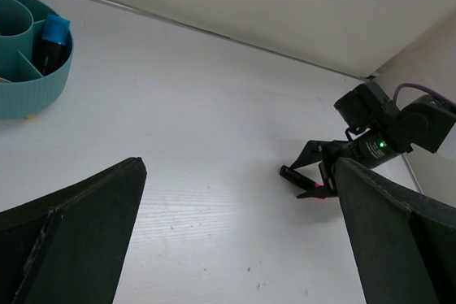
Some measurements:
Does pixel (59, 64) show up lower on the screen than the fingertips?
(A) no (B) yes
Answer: A
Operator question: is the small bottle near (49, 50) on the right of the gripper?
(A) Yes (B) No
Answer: B
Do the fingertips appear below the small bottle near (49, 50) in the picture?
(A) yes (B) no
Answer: A
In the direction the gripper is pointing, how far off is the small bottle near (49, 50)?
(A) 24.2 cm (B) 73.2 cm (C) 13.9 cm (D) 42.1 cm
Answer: A
